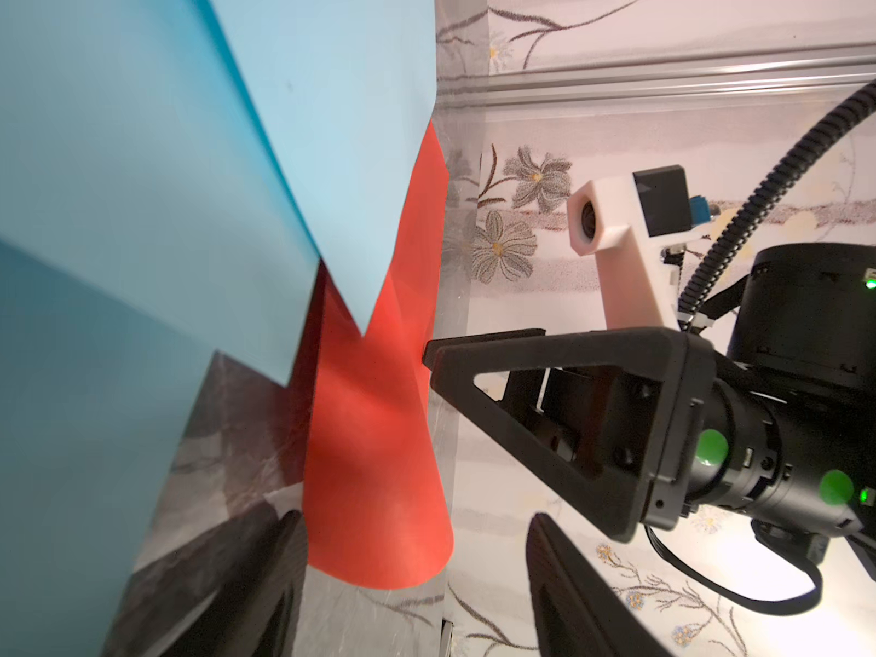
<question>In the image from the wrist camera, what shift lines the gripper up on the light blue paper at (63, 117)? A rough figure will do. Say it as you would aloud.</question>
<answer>Thirty-seven millimetres to the left and eighty-nine millimetres up</answer>
